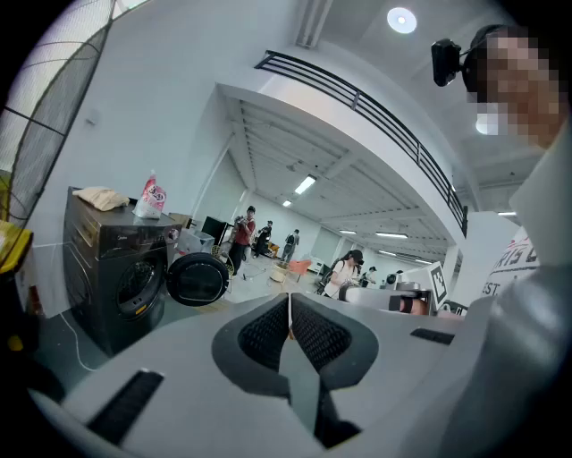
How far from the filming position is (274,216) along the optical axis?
5.14 meters

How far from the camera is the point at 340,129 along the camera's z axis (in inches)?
48.85

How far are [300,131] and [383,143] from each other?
1.21 m

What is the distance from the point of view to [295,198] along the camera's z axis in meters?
4.91

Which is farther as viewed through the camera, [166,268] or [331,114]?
[331,114]

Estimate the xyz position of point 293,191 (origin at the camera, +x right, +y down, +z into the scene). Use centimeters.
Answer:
(22.9, -123.6, 452.2)

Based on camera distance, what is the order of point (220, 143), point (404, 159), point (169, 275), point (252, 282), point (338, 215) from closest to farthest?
1. point (169, 275)
2. point (404, 159)
3. point (220, 143)
4. point (252, 282)
5. point (338, 215)

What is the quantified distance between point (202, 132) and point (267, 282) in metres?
3.38

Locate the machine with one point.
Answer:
(115, 267)

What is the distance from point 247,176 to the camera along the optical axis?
14.749 ft

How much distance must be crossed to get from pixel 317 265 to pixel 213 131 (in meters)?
5.33

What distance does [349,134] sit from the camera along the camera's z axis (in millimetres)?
1259

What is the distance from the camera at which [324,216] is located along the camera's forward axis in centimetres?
523.3

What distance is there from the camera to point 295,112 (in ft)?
4.05

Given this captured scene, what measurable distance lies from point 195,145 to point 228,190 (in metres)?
2.39

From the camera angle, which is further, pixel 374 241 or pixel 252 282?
pixel 374 241

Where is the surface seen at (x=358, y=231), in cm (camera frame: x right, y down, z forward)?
(289.3, 13.4, 504.9)

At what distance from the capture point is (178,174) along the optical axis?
1351mm
